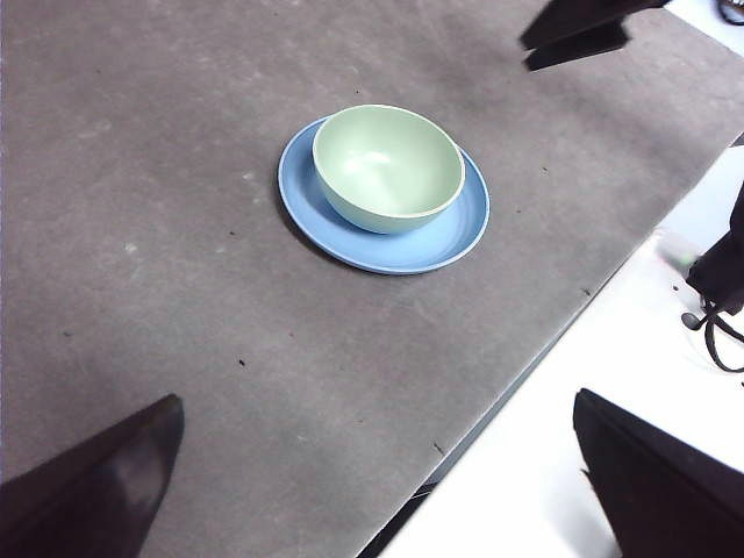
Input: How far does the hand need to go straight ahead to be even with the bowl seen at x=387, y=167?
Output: 42.6 cm
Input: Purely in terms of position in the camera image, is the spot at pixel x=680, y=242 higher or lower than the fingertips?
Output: higher
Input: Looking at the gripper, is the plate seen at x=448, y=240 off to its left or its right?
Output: right
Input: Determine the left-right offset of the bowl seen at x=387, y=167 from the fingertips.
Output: right by 0.6 cm
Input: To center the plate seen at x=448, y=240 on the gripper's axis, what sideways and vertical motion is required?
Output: right by 6.2 cm, down by 6.6 cm
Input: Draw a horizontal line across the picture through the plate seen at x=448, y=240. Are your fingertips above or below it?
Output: below
